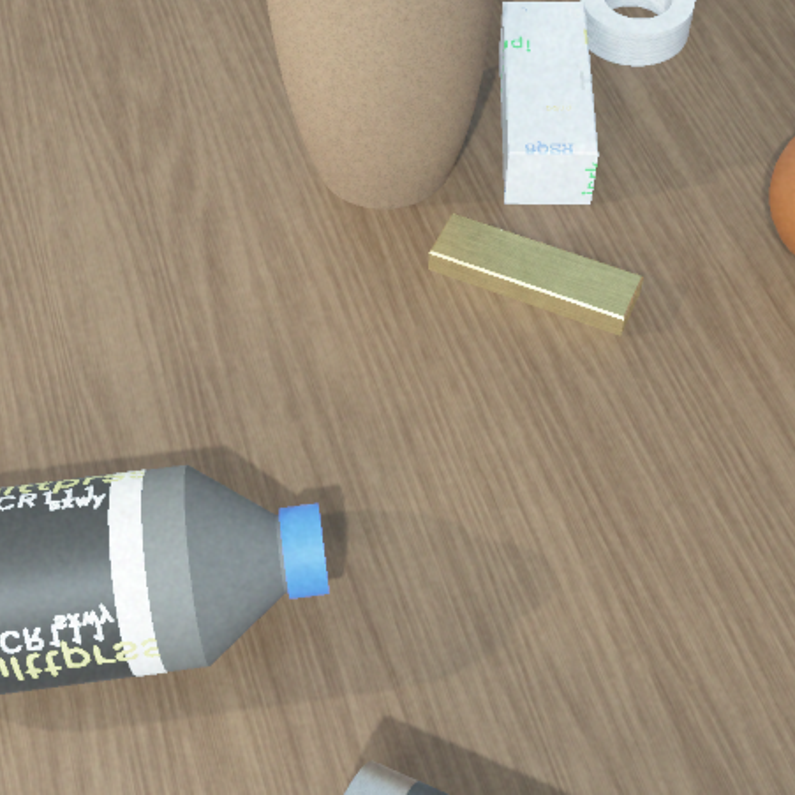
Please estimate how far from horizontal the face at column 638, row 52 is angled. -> about 90 deg
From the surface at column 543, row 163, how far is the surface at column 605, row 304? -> about 68 mm
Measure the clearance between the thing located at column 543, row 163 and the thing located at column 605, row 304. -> about 23 mm
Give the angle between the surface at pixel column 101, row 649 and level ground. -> about 70 deg
